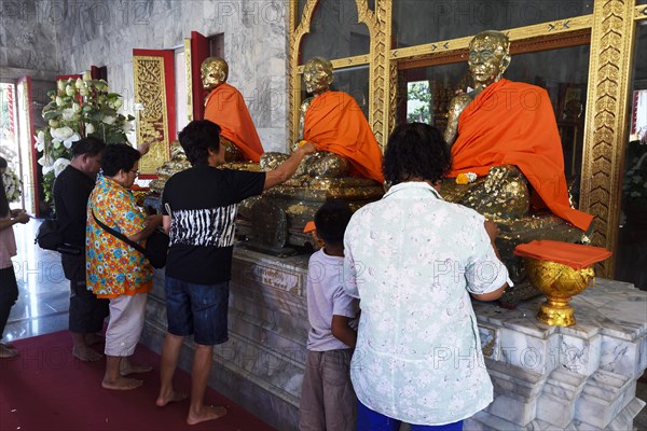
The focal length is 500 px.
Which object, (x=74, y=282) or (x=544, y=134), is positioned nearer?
(x=544, y=134)

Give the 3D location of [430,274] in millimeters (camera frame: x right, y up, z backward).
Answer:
(284, -156, -1335)

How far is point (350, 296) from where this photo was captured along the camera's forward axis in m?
1.77

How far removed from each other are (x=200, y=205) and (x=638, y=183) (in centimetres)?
332

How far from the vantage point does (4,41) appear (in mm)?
9969

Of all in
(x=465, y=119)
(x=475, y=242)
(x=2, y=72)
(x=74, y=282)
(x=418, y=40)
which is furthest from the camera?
(x=2, y=72)

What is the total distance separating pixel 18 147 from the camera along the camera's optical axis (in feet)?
35.5

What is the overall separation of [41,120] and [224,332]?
388 inches

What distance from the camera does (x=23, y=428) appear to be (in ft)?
8.13

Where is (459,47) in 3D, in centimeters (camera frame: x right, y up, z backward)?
(127, 156, -470)

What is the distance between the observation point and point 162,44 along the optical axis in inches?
320

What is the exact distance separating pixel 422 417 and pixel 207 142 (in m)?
1.47

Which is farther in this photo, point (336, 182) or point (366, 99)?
point (366, 99)

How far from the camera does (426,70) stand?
5395 mm

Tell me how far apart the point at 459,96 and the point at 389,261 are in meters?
1.76

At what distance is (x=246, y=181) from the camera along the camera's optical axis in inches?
89.4

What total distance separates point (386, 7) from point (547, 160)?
3.45 m

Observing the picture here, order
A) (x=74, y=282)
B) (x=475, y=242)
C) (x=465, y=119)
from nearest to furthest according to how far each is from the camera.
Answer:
(x=475, y=242) → (x=465, y=119) → (x=74, y=282)

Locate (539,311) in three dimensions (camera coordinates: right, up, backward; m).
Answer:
(0.80, -0.36, -1.87)

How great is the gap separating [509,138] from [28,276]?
5232 mm

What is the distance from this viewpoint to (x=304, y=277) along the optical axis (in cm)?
244

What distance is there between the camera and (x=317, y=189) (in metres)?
2.73

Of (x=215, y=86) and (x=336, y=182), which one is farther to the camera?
(x=215, y=86)
